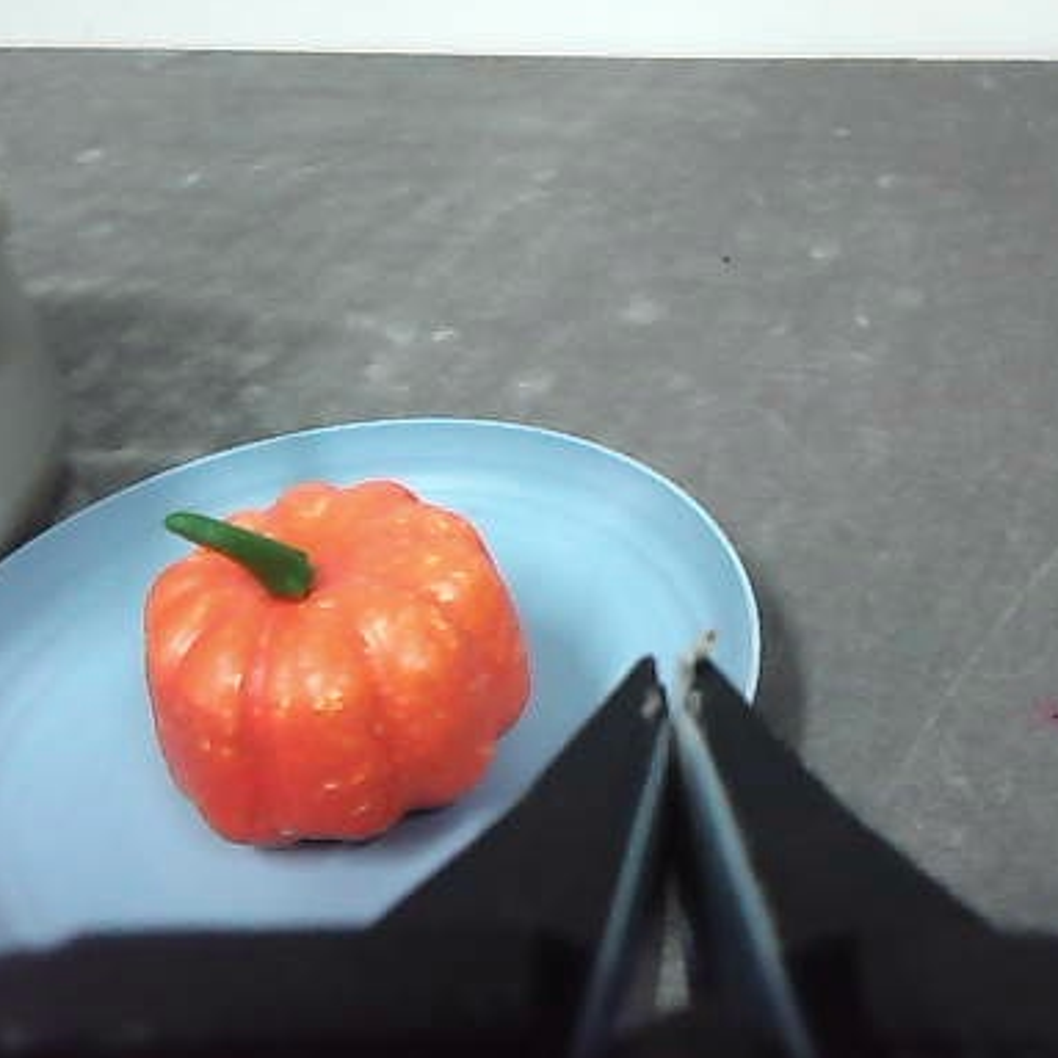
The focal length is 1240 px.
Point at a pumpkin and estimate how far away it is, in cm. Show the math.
Pixel: (335, 664)
Edge pixels: (157, 740), (505, 585)
Size in pixels = sqrt((505 - 157)^2 + (740 - 585)^2) = 381 px
Real size ≈ 7.5 cm
Distance = focal length * real size / size in pixels = 1240 * 7.5 / 381 = 24.4 cm
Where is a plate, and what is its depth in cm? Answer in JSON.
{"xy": [598, 551], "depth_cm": 34.3}
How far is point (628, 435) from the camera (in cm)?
40.4
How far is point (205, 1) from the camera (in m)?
0.83
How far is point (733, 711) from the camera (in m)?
0.11
